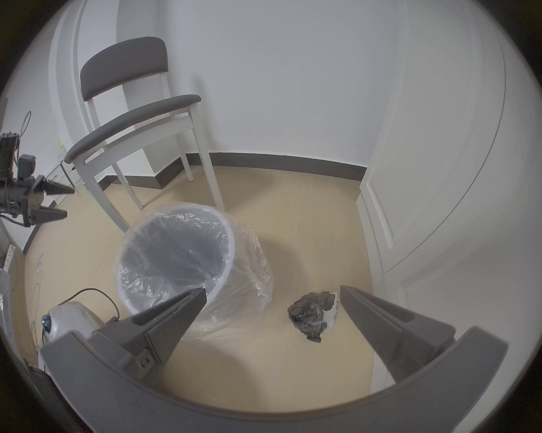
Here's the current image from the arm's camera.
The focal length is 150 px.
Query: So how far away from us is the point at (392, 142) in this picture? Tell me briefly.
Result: 32.1 centimetres or so.
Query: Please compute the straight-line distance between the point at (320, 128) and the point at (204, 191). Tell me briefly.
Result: About 66.0 centimetres.
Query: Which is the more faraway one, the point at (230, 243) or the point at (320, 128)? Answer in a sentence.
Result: The point at (320, 128) is more distant.
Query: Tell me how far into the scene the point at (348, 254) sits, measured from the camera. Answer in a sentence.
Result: The depth is 45.7 centimetres.
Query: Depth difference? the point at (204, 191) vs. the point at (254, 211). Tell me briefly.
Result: 10.9 centimetres behind.
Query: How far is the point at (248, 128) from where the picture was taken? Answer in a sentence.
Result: It's about 69.1 centimetres away.
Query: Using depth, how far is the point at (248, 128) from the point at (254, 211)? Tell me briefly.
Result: Looks like 45.2 centimetres.
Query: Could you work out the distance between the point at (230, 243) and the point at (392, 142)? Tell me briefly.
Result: Approximately 50.1 centimetres.
